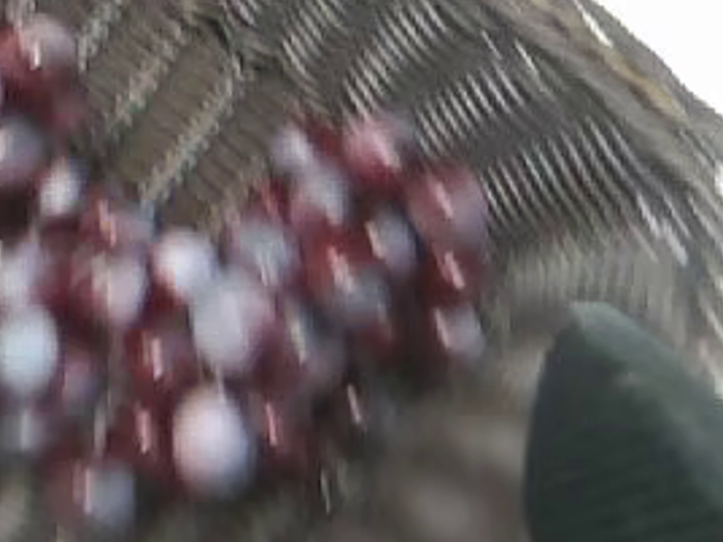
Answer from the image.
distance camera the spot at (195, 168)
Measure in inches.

Approx. 15.6 inches.

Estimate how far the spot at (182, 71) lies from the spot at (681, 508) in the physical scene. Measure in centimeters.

Approx. 32.1 centimeters.

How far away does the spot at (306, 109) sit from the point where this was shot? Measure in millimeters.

Approx. 399 millimeters.

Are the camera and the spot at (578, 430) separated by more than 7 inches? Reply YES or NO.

NO.

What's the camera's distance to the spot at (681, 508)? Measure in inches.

Approx. 3.8 inches.

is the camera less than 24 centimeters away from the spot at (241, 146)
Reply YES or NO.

NO.

